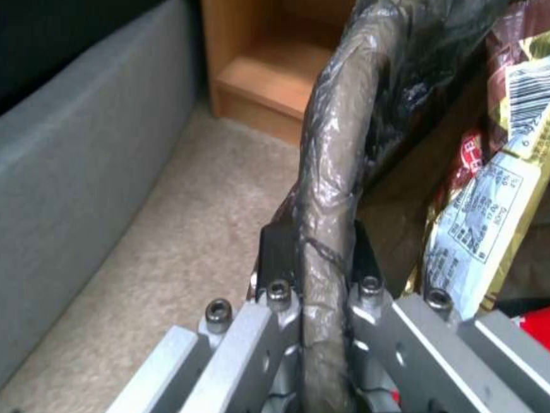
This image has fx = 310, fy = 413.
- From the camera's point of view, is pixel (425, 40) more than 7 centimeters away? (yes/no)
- yes
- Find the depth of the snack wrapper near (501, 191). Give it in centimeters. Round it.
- I'd estimate 13 centimeters.
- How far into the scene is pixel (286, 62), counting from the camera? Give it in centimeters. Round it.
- Close to 64 centimeters.
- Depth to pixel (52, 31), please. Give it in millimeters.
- About 329 millimeters from the camera.
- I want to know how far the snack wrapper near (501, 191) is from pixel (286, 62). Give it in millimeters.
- About 551 millimeters.
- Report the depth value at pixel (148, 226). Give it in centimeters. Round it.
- Depth: 49 centimeters.
